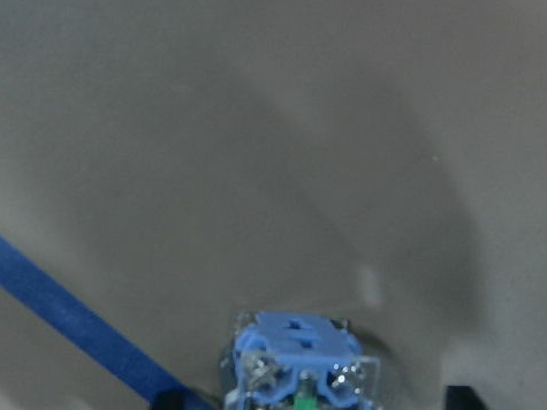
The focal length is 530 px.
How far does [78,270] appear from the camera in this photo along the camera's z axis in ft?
0.454

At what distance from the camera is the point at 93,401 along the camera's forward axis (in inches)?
5.75

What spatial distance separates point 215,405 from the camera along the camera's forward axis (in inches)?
5.95

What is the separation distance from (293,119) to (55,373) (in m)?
0.093

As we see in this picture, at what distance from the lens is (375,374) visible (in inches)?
6.07

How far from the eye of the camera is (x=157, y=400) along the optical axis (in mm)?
142

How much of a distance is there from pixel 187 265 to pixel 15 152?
5.1 centimetres

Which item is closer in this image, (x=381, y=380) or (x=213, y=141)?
(x=213, y=141)

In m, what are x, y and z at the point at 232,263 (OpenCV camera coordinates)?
(-0.011, 0.016, 0.144)

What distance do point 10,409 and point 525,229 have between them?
0.153 meters

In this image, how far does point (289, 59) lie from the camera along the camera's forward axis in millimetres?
136

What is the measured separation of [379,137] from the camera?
0.143m

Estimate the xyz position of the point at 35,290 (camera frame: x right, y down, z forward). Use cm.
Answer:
(-6.2, 2.2, 13.8)

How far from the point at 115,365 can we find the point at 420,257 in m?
0.090

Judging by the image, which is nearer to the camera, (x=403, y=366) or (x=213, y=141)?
(x=213, y=141)

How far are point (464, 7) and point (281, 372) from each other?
0.337 ft

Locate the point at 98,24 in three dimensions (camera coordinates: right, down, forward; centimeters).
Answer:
(-4.2, -4.3, 12.8)

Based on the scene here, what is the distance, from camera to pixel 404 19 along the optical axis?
13.8cm

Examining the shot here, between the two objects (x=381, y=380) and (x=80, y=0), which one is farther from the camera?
(x=381, y=380)

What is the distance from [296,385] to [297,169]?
0.055 meters

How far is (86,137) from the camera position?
0.132 meters
